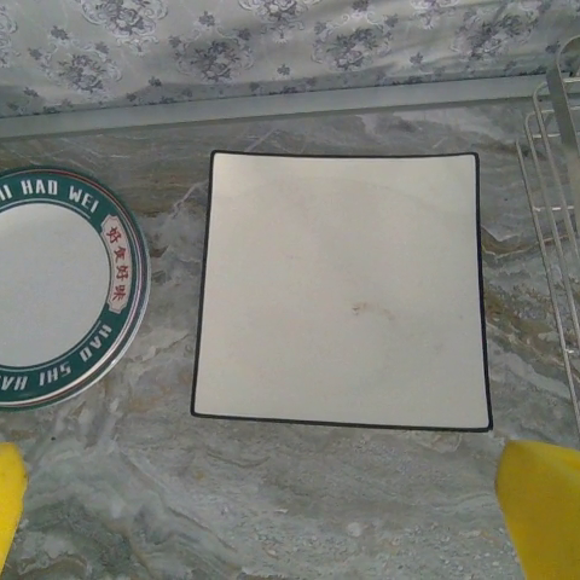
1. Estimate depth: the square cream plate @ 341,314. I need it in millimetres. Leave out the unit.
377
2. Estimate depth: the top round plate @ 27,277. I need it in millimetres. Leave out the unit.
375
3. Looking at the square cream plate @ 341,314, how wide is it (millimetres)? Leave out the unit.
222
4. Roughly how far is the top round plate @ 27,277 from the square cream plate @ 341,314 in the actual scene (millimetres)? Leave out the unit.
251
